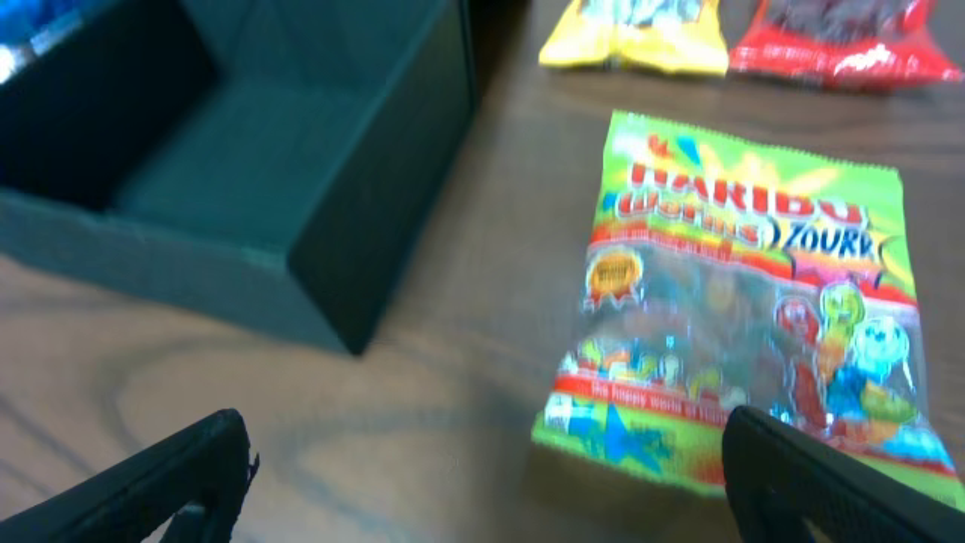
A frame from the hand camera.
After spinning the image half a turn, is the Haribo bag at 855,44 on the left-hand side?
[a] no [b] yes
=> [b] yes
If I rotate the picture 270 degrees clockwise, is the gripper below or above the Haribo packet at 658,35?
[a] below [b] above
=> [a] below
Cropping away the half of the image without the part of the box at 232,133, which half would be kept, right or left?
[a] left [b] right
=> [a] left
